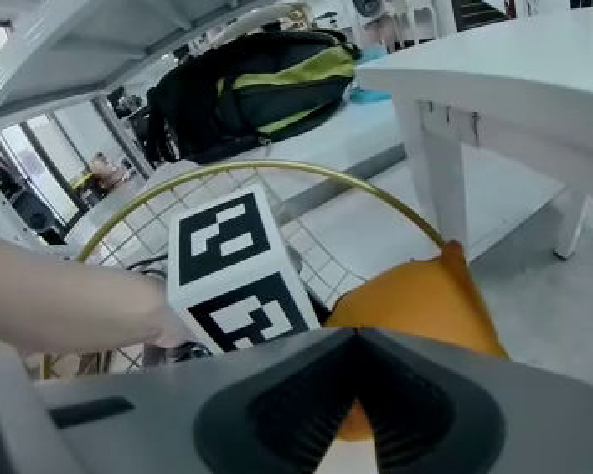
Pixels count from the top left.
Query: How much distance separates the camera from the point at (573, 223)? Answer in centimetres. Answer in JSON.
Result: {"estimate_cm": 44.5}
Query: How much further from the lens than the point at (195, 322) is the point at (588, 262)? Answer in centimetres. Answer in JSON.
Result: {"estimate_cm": 34.5}
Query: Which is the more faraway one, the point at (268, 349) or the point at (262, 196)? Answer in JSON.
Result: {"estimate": "point at (262, 196)"}
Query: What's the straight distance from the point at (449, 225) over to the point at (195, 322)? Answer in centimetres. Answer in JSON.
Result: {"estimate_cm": 29.7}
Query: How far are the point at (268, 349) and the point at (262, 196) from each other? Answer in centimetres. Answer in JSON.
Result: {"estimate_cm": 9.2}
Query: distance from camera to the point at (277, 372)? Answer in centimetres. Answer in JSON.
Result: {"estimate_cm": 7.2}
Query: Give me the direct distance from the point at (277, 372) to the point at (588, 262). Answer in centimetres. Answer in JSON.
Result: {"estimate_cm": 100.8}
